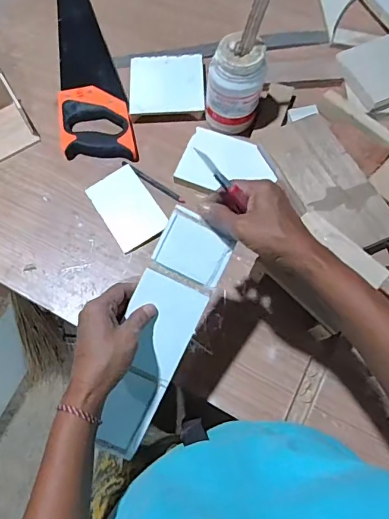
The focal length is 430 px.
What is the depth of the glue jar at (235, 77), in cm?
61.8
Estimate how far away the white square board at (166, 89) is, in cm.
69.8
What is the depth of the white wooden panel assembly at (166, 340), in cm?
43.3
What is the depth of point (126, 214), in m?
0.624
